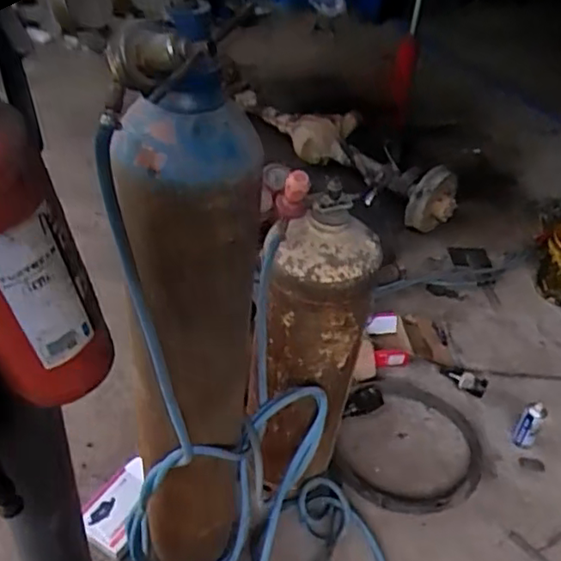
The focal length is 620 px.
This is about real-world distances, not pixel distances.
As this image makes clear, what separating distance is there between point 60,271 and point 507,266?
226.8cm

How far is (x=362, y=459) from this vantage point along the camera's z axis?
1877mm

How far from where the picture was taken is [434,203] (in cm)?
242.6

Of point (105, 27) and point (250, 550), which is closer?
point (105, 27)

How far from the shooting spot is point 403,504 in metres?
1.741

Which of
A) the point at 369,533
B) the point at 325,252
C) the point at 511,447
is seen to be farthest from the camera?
the point at 511,447

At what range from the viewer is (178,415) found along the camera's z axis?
3.566ft

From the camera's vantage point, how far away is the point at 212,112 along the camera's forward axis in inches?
31.95

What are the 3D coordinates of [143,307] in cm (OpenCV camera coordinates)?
(-20.8, 4.1, 94.8)

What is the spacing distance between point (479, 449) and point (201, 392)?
3.888 feet

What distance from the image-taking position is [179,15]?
74.1cm

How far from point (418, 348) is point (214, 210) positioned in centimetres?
150.4

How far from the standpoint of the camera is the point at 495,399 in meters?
2.073

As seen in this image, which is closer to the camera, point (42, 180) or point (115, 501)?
point (42, 180)

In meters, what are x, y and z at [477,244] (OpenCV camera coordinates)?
(0.797, -0.146, 2.529)

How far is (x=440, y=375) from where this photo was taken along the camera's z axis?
2055 millimetres

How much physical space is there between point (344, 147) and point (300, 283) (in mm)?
1529

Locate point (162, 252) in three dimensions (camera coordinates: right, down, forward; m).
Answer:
(-0.166, -0.040, 0.877)

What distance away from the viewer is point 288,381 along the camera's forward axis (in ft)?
4.564

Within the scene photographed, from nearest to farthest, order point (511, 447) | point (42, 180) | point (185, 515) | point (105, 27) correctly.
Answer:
point (42, 180)
point (105, 27)
point (185, 515)
point (511, 447)

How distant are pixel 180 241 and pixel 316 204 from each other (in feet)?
1.312

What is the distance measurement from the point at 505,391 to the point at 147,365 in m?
1.430

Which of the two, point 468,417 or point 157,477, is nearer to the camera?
point 157,477
